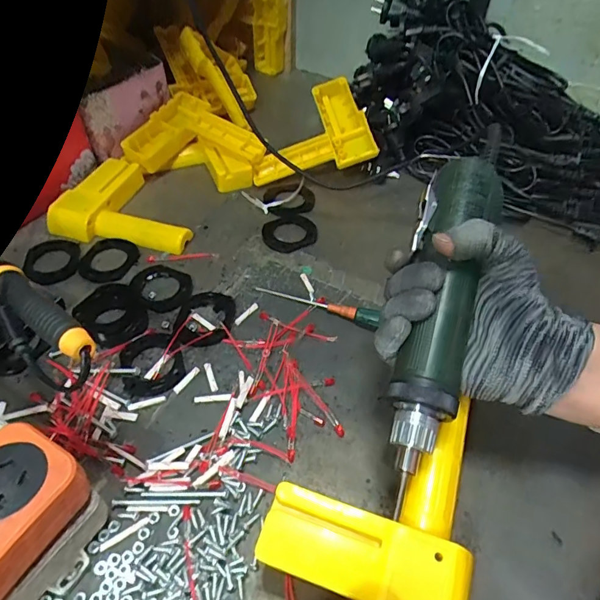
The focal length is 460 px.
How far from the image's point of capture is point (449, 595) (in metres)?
0.233

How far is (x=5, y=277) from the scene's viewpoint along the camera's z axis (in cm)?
29.7

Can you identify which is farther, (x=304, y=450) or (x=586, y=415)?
(x=304, y=450)

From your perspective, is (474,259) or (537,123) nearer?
(474,259)

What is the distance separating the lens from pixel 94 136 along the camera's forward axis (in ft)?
1.753

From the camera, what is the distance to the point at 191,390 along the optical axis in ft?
1.190

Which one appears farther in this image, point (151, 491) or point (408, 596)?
point (151, 491)

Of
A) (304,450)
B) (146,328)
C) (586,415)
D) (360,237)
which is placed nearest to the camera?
(586,415)

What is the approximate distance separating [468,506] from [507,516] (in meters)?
0.026

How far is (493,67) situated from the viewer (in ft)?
1.856

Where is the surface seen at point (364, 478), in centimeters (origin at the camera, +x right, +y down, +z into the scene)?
(4.5, 12.4, 32.1)

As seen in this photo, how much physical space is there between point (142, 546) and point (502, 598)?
222 millimetres

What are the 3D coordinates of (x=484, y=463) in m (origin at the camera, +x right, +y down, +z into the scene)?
(0.133, 0.118, 0.331)

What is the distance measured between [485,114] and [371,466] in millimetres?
444

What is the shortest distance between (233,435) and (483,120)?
467mm

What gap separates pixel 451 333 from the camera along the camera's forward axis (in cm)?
27.8

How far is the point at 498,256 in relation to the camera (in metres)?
0.287

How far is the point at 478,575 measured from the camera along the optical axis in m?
0.285

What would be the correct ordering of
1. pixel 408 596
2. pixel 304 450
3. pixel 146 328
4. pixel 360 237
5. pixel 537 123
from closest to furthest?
1. pixel 408 596
2. pixel 304 450
3. pixel 146 328
4. pixel 360 237
5. pixel 537 123

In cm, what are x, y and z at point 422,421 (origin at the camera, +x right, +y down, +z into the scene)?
(7.0, 7.0, 26.5)

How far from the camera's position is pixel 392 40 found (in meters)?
0.582

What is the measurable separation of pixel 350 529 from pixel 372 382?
5.39 inches

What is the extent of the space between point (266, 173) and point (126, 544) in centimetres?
40.9
